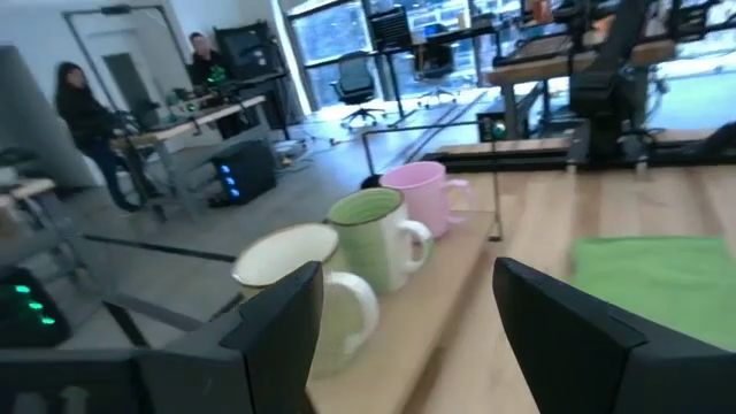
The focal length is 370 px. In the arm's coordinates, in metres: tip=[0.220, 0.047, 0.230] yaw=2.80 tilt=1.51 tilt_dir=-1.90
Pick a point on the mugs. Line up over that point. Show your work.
Mugs: pixel (368, 235)
Spot straight below the gripper: below the image
Offset right in the image ≈ -0.036 m
Offset up in the image ≈ 0.247 m
Image right, in the arm's axes = (cos(yaw), sin(yaw)) = (cos(2.80), sin(2.80)) = (-0.942, 0.335)
Image up, in the arm's axes = (-sin(yaw), cos(yaw)) = (-0.335, -0.942)
Move = offset right × image right + offset up × image up = -0.036 × (-0.942, 0.335) + 0.247 × (-0.335, -0.942) = (-0.049, -0.245) m
Target = tip + move = (0.220, 0.047) + (-0.049, -0.245) = (0.171, -0.198) m
Distance to move = √((-0.049)² + (-0.245)²) = 0.250 m
Lined up to begin with (within 0.02 m)? 0.250 ≥ 0.02, so no
